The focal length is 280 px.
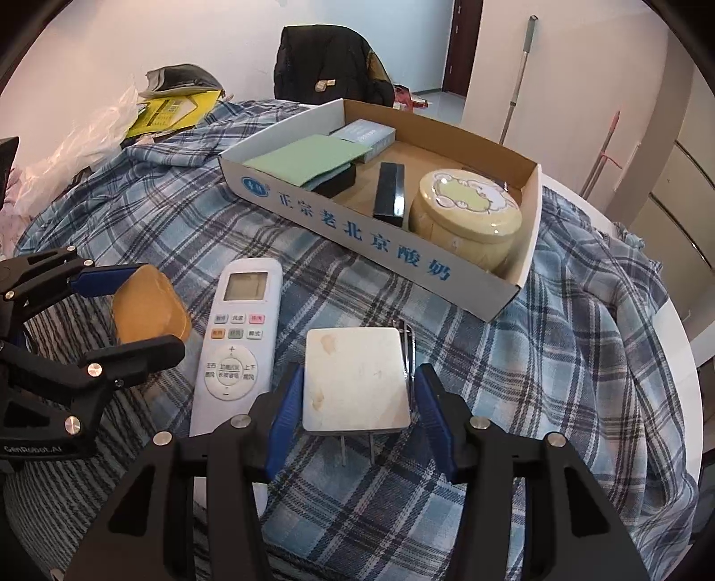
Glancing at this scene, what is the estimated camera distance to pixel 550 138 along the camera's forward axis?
94.7cm

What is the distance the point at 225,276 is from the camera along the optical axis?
15.4 centimetres

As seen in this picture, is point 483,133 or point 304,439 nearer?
point 304,439

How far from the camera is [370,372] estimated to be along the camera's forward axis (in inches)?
4.64

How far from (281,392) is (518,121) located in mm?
1566

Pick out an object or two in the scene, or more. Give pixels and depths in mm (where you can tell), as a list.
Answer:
- clear plastic bag [75, 151]
- round white table [683, 352]
- white charger [355, 380]: 115 mm
- yellow packet [174, 111]: 364 mm

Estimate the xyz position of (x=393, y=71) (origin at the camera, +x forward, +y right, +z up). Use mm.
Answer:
(2236, 409, 2491)

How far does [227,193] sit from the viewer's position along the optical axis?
22.1cm

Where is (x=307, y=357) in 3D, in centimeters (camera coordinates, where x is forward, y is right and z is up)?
(12.1, -2.2, -2.7)

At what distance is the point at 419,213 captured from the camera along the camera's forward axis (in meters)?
0.155

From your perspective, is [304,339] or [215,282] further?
[215,282]

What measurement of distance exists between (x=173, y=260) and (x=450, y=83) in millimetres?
4488

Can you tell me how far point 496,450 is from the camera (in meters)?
0.062

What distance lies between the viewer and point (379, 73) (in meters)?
1.002

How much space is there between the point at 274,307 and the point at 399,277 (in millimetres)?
80

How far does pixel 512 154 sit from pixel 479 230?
0.163 m

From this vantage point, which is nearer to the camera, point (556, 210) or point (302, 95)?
point (556, 210)

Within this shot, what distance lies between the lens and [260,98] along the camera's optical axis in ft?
4.844
